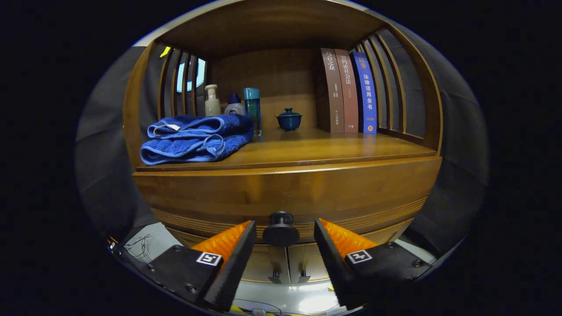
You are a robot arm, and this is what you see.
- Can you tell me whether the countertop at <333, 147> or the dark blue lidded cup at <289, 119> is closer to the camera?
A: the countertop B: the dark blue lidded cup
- A
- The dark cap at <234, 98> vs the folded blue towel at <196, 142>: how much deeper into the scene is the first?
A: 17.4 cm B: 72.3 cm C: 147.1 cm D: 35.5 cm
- A
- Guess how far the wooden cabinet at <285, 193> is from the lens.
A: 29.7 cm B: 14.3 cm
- B
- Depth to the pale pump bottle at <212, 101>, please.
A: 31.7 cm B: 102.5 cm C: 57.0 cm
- A
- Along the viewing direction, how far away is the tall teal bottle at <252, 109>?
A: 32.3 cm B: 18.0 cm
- A
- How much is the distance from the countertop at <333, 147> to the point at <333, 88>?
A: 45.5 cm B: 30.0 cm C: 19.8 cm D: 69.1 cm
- C
